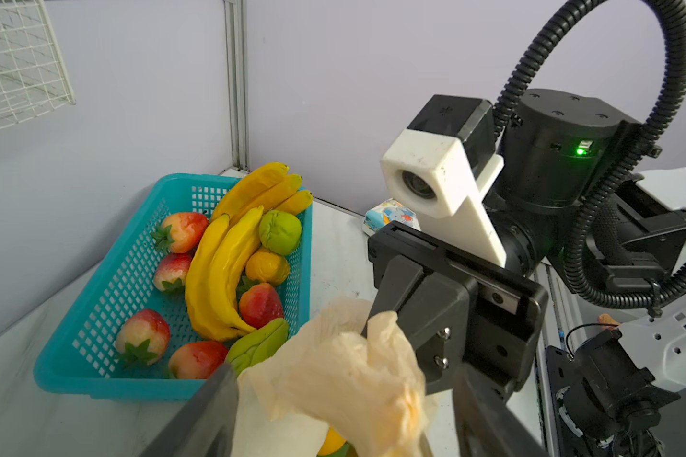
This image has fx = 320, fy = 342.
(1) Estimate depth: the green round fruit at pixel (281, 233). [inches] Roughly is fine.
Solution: 20 in
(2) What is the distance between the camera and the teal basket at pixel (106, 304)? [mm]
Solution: 397 mm
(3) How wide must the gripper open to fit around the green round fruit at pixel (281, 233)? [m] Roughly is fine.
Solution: 0.07 m
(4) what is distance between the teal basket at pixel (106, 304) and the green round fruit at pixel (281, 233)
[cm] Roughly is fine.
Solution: 23 cm
